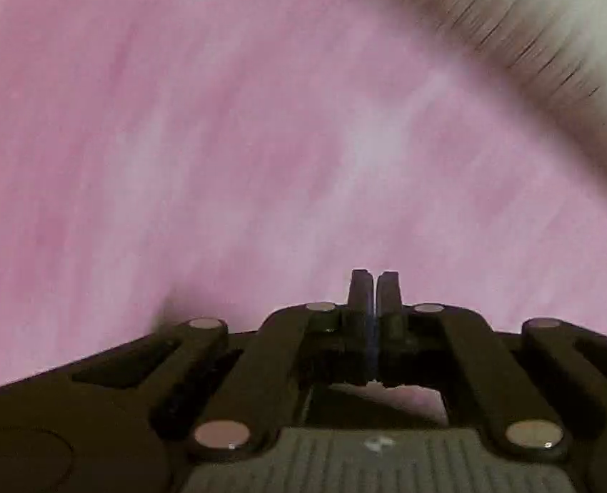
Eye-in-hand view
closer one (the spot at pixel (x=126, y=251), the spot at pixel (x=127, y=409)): spot at pixel (x=127, y=409)
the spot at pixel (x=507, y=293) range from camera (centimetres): 31.0
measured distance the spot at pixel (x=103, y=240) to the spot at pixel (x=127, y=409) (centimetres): 16.9
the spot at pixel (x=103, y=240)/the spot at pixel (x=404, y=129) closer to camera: spot at pixel (x=103, y=240)
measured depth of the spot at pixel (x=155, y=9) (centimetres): 27.9
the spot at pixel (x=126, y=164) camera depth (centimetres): 24.2
